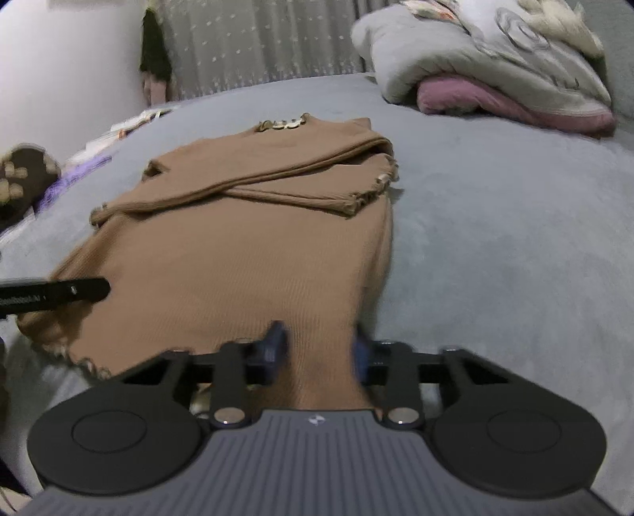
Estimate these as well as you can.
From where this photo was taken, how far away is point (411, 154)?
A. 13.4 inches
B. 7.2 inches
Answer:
A.
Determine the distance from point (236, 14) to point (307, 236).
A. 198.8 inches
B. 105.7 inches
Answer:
B.
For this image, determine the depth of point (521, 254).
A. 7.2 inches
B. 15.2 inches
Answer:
A.
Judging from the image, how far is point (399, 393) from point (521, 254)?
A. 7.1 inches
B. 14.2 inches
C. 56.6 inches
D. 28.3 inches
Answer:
A.
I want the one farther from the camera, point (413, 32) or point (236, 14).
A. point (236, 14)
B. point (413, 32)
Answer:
A.
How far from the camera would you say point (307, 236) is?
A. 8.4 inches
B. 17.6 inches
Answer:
A.
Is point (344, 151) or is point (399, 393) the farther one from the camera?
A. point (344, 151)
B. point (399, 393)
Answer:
A.
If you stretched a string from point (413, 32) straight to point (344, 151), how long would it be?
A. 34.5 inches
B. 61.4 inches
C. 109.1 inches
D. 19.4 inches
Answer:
D.
